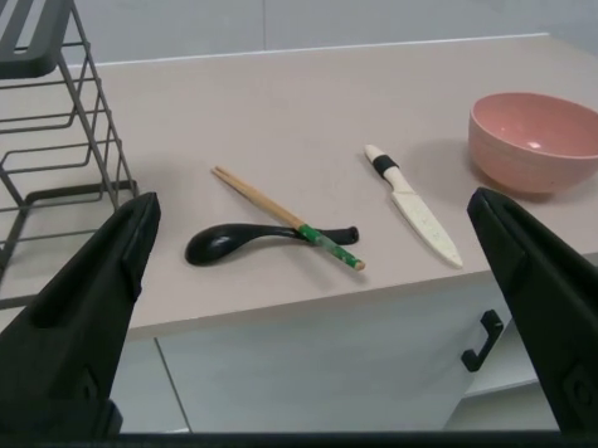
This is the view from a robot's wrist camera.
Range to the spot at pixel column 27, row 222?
I'd say 0.411 m.
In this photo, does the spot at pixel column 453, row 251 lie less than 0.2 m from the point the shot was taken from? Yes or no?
No
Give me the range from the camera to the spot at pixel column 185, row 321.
Maybe 0.328 m.
